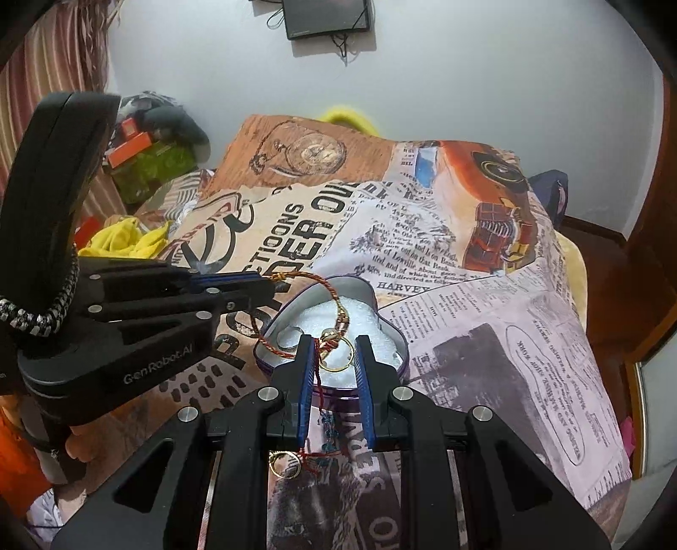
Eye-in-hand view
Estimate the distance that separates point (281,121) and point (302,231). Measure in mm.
Straight line: 446 mm.
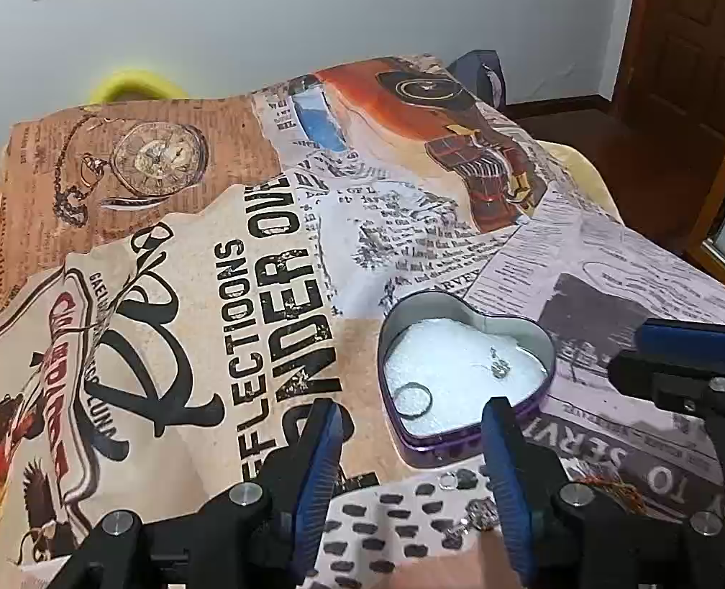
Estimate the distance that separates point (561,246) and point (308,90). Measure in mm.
Straight line: 529 mm.
